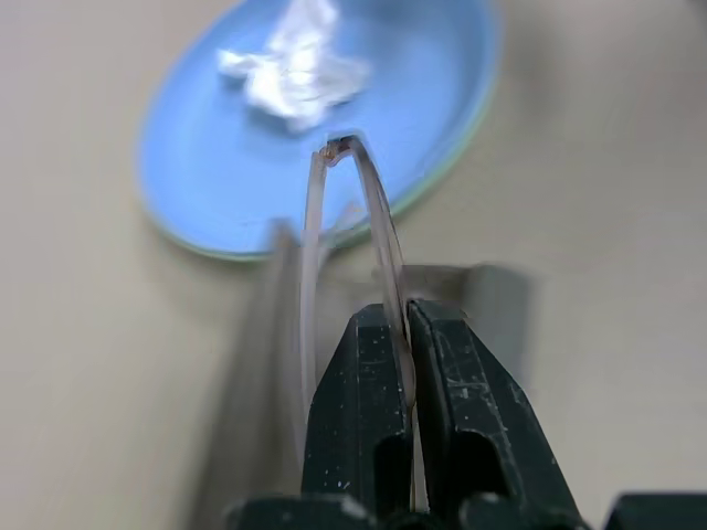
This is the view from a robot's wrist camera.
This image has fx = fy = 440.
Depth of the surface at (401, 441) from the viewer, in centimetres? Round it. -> 6 cm.
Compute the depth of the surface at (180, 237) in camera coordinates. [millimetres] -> 204 mm.
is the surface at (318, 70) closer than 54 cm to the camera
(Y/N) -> Y.
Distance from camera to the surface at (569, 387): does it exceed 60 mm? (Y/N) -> Y.
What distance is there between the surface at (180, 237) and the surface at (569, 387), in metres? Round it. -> 0.17 m.
